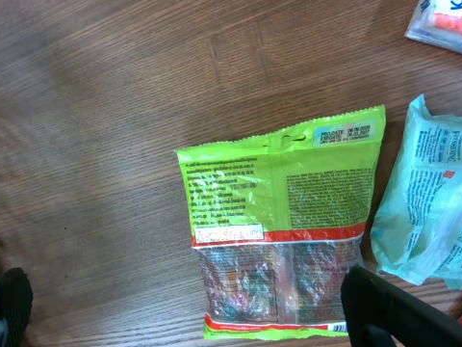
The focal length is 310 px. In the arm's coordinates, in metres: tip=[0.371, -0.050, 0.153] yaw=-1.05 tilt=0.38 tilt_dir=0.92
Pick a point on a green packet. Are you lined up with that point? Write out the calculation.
Green packet: at (278, 184)
Where the gripper would land: (215, 202)
Offset right in the image ≈ 0.044 m
Offset up in the image ≈ 0.015 m
Image right, in the arm's axes = (cos(yaw), sin(yaw)) = (cos(-1.05), sin(-1.05)) = (0.498, -0.867)
Image up, in the arm's axes = (-sin(yaw), cos(yaw)) = (0.867, 0.498)
Move = offset right × image right + offset up × image up = 0.044 × (0.498, -0.867) + 0.015 × (0.867, 0.498) = (0.035, -0.031) m
Target = tip + move = (0.371, -0.050) + (0.035, -0.031) = (0.406, -0.081) m
Distance to move = √(0.035² + (-0.031)²) = 0.047 m
Lined up (within 0.02 m)? 0.047 ≥ 0.02, so no
